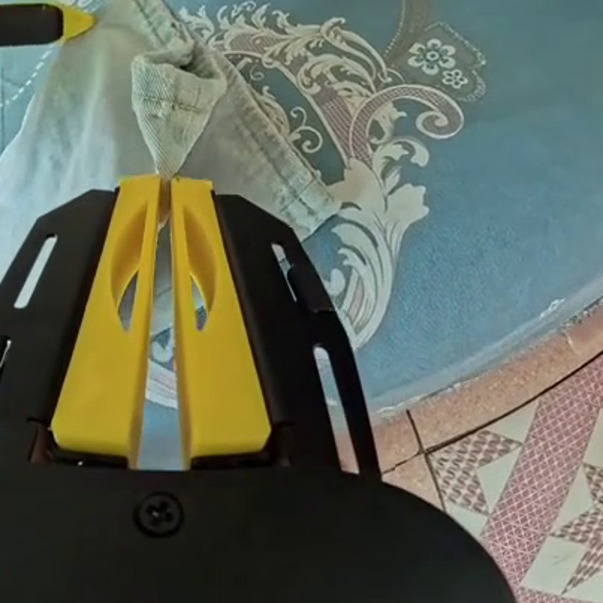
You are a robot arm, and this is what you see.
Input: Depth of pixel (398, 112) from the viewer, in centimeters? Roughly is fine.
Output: 35 centimeters
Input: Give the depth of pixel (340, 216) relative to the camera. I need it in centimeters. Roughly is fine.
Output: 34 centimeters
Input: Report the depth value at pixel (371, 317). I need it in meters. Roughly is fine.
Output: 0.33 meters
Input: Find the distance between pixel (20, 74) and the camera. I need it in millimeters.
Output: 501 millimeters
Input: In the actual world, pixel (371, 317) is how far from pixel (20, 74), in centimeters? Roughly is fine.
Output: 65 centimeters
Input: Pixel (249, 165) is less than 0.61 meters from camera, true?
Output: Yes
